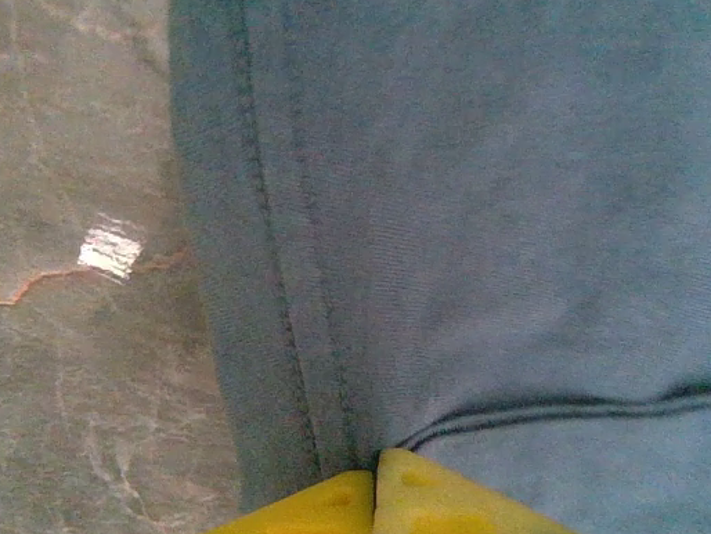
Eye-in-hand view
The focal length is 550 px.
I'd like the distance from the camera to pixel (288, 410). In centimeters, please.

about 9.8 centimeters

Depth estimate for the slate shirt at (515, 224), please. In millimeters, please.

about 91 millimeters

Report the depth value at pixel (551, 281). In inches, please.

about 3.8 inches

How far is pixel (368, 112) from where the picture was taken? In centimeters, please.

about 8.3 centimeters

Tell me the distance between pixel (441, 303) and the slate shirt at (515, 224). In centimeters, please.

about 1.8 centimeters

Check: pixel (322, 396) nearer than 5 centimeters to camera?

no

